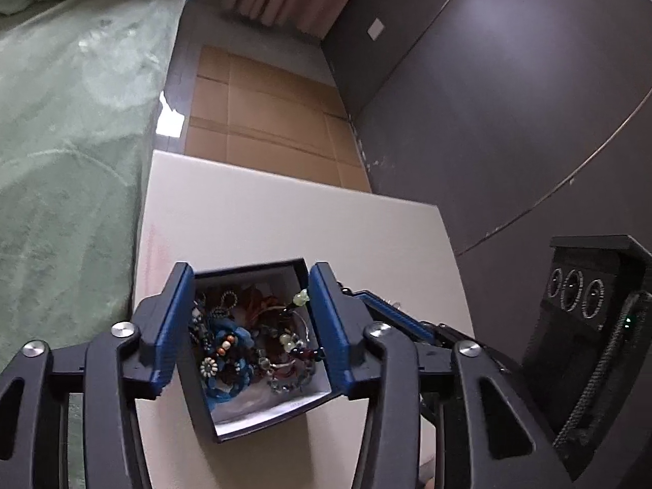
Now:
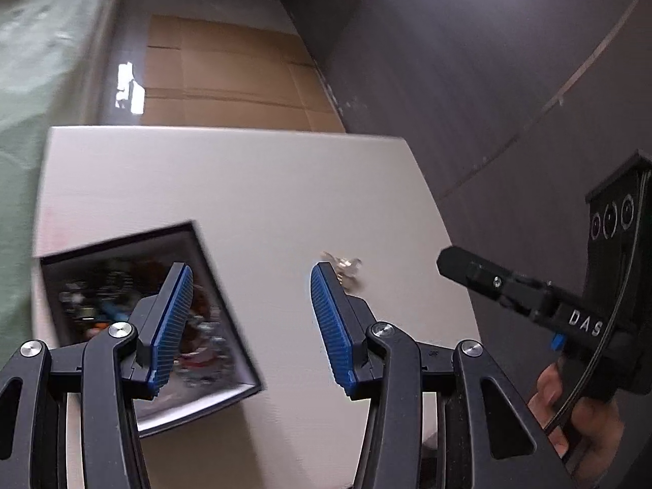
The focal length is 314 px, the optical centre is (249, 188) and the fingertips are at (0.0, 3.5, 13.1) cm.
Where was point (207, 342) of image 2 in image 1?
[293, 356]
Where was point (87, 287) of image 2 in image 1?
[204, 304]
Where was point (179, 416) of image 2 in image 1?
[258, 421]
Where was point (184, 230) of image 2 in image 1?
[290, 265]
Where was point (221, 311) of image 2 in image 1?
[310, 331]
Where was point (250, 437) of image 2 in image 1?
[310, 444]
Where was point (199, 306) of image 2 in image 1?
[289, 325]
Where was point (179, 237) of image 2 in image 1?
[282, 270]
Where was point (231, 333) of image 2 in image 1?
[320, 349]
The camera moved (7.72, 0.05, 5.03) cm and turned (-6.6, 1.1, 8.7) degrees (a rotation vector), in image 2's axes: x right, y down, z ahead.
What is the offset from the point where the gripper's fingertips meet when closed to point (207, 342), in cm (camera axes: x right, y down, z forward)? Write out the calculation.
Match in image 1: (293, 356)
Lens distortion: too large to triangulate
Estimated depth: about 18.1 cm
Right of the camera: about -2.7 cm
Down from the camera: about 9.7 cm
From the fingertips = (right, down, depth) - fingertips = (-2.7, 9.7, 18.1) - (0.0, 3.5, 13.1) = (-2.7, 6.2, 5.0) cm
Between the fingers? no
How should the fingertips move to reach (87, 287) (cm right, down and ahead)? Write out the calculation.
Match in image 1: (204, 304)
Lens distortion: too large to triangulate
Estimated depth: about 17.5 cm
Right of the camera: about -10.4 cm
Down from the camera: about 6.3 cm
From the fingertips = (right, down, depth) - fingertips = (-10.4, 6.3, 17.5) - (0.0, 3.5, 13.1) = (-10.4, 2.8, 4.4) cm
Between the fingers? no
